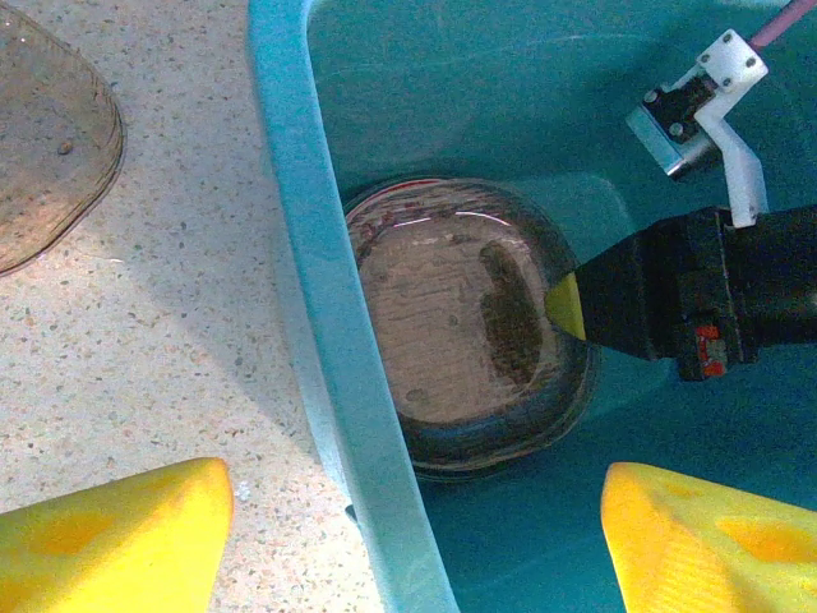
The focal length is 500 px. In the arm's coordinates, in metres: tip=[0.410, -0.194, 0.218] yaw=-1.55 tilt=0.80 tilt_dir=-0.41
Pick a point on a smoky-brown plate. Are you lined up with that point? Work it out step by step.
Smoky-brown plate: at (434, 321)
Going straight down, the gripper lands at: (376, 477)
Offset right in the image: about 0.079 m
Offset up in the image: about 0.069 m
Image right, in the arm's axes = (cos(yaw), sin(yaw)) = (cos(-1.55), sin(-1.55)) = (0.021, -1.000)
Image up, in the arm's axes = (-sin(yaw), cos(yaw)) = (1.000, 0.021)
Move = offset right * image right + offset up * image up = 0.079 * (0.021, -1.000) + 0.069 * (1.000, 0.021) = (0.071, -0.078) m
New position = tip + move = (0.410, -0.194) + (0.071, -0.078) = (0.481, -0.272) m
Distance to move = sqrt(0.071^2 + (-0.078)^2) = 0.105 m
Lined up (within 0.02 m)? 0.105 >= 0.02, so no
